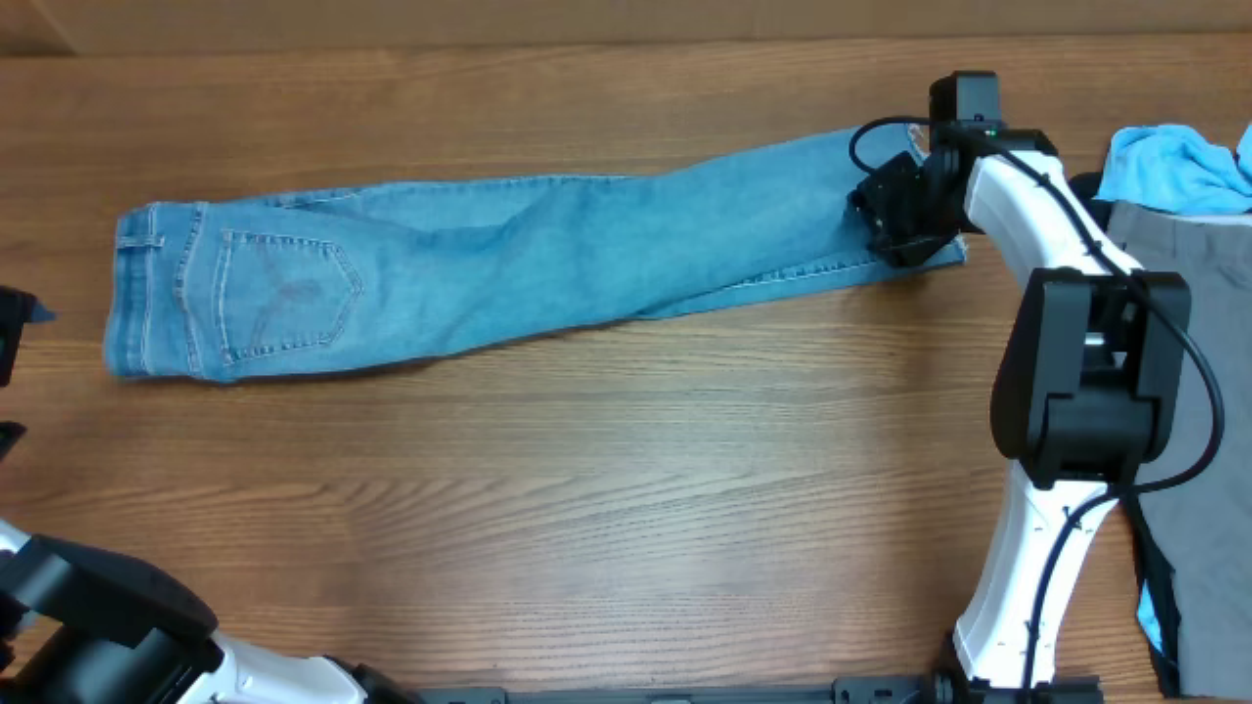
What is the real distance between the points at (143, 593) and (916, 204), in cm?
69.5
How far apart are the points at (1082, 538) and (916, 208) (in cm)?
35.9
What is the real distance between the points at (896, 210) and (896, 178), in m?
0.044
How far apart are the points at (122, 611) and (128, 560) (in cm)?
5.0
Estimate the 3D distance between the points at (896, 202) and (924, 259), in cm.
6.9
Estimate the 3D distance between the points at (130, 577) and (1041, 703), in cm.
62.2
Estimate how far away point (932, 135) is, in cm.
81.6
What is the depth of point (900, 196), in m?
0.862
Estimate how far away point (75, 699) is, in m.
0.441
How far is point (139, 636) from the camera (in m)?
0.445
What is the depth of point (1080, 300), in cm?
53.8
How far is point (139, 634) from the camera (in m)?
0.445
